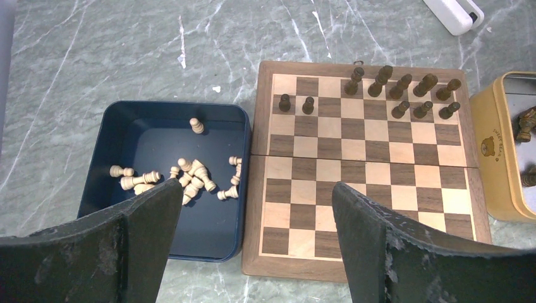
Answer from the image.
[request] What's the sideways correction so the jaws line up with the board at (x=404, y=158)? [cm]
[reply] 18 centimeters right or so.
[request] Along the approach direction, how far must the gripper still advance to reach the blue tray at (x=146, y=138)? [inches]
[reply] The blue tray at (x=146, y=138) is 7 inches ahead.
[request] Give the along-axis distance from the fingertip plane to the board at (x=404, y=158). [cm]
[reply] Looks like 13 centimeters.
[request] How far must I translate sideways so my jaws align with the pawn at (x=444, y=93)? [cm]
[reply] From here, 24 centimeters right.
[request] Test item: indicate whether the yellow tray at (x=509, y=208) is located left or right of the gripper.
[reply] Right for the yellow tray at (x=509, y=208).
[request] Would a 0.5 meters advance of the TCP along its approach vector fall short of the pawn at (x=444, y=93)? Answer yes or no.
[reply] No.
